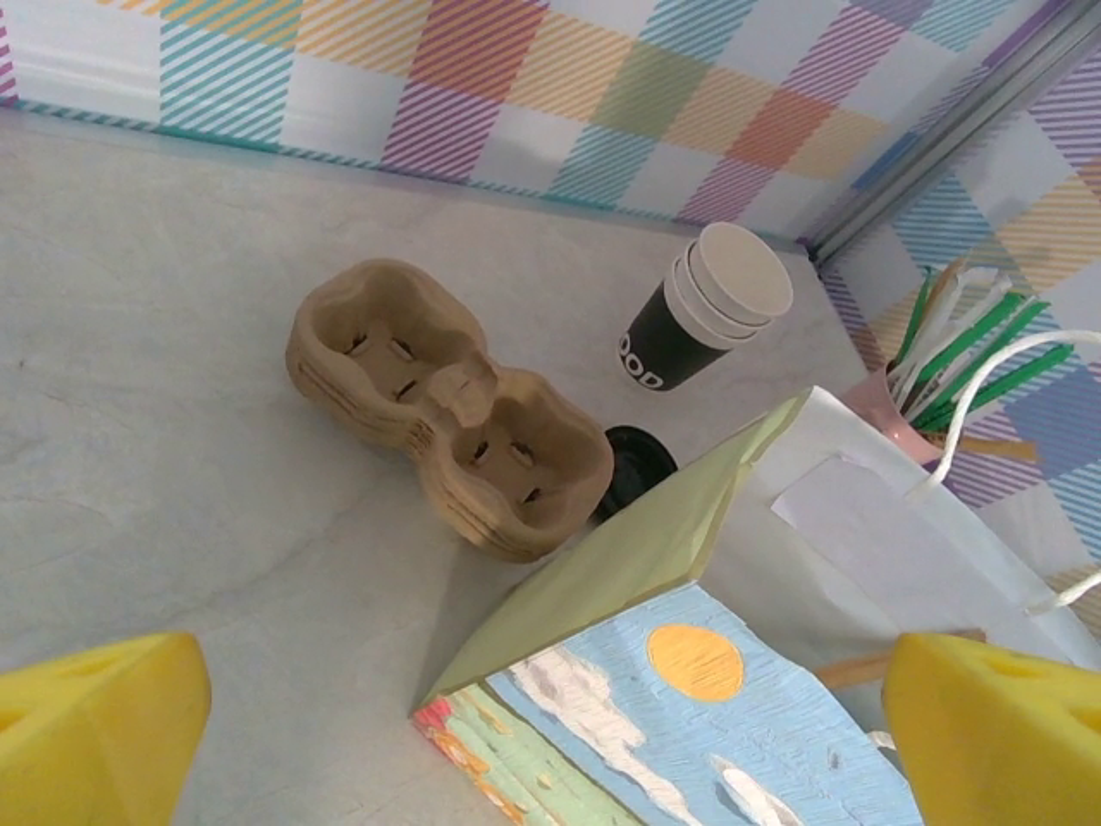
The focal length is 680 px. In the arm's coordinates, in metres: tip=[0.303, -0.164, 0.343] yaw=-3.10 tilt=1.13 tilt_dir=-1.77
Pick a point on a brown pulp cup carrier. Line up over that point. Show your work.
Brown pulp cup carrier: pixel (453, 408)
Spot straight below the gripper: below the image
Error right in the image ≈ 0.058 m
Error up in the image ≈ 0.214 m
Image right, in the arm's axes = (cos(yaw), sin(yaw)) = (cos(-3.10), sin(-3.10)) = (-0.999, -0.042)
Image up, in the arm's axes = (-sin(yaw), cos(yaw)) = (0.042, -0.999)
Move = error right × image right + error up × image up = 0.058 × (-0.999, -0.042) + 0.214 × (0.042, -0.999) = (-0.049, -0.216) m
Goal = tip + move = (0.303, -0.164) + (-0.049, -0.216) = (0.254, -0.380) m
Length of the move = √((-0.049)² + (-0.216)²) = 0.221 m
Lined up before moving (within 0.02 m)? 0.221 ≥ 0.02, so no
